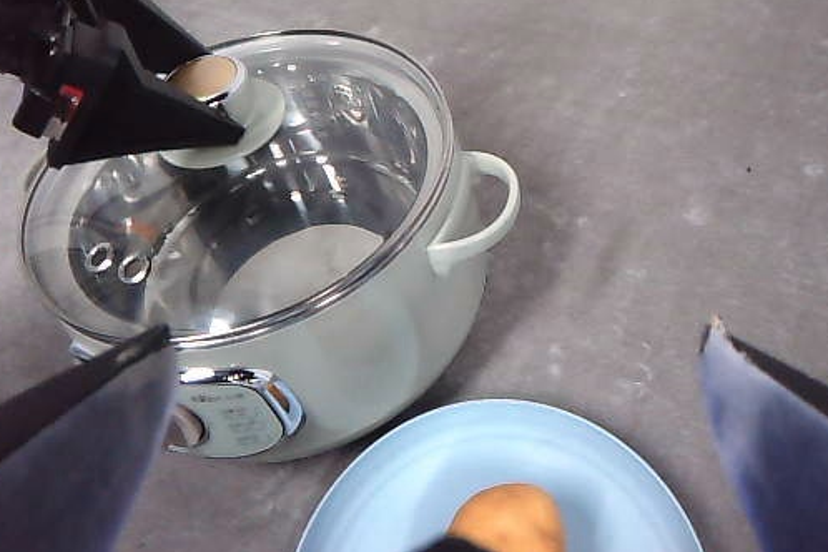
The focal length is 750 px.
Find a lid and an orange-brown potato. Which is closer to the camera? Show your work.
Lid: pixel (230, 248), depth ≈ 52.7 cm
Orange-brown potato: pixel (511, 519), depth ≈ 33.6 cm
Depths: 33.6 < 52.7
Answer: orange-brown potato
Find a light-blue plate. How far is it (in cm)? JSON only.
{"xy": [391, 502], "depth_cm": 40.2}
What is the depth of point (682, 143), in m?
0.556
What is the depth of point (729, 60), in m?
0.608
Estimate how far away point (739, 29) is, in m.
0.634
